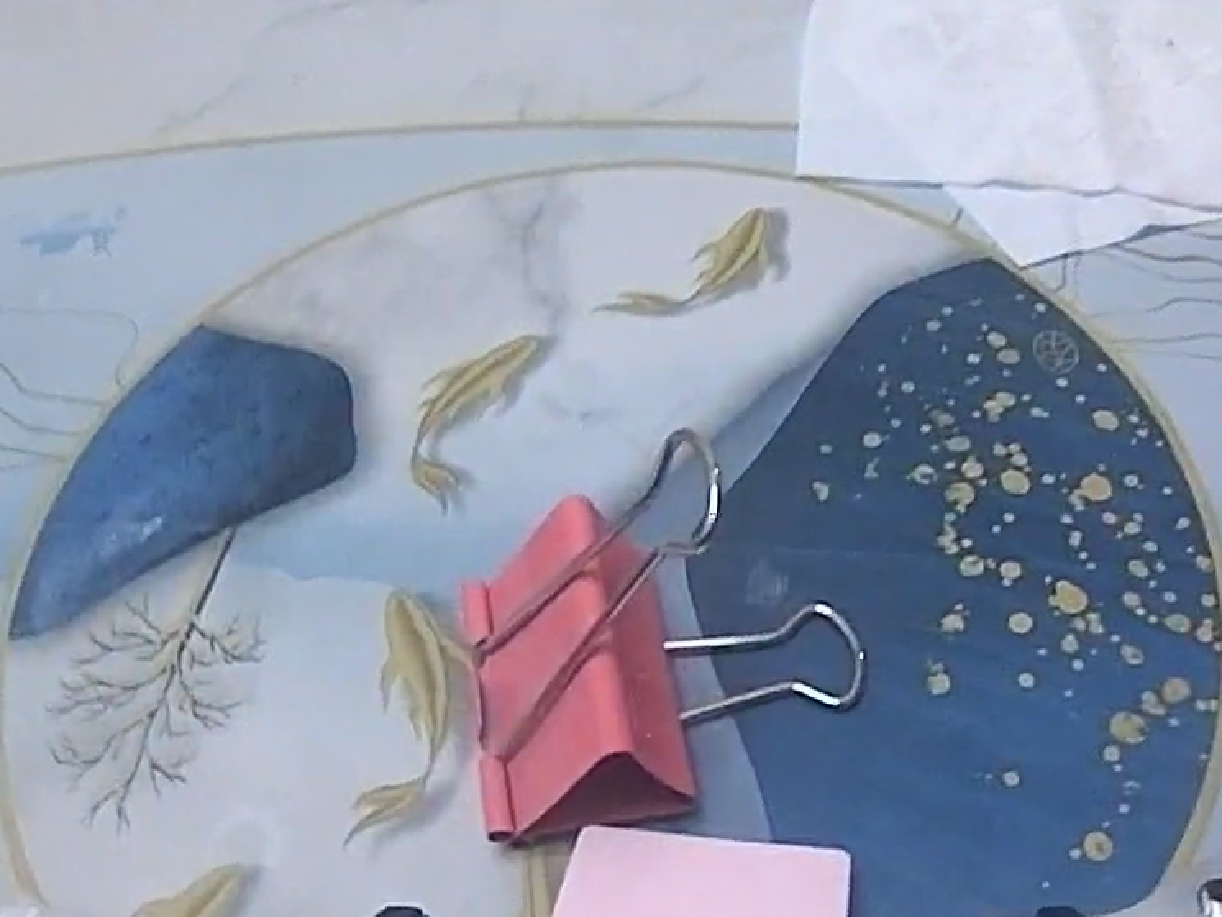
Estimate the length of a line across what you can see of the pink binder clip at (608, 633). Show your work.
Actual size ~ 4.8 cm
Edges: (540, 525), (691, 763)
Size in pixels = sqrt((691 - 540)**2 + (763 - 525)**2) = 282 px
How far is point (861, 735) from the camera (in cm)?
20.8
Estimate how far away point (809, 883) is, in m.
0.177
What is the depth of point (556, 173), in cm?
30.1
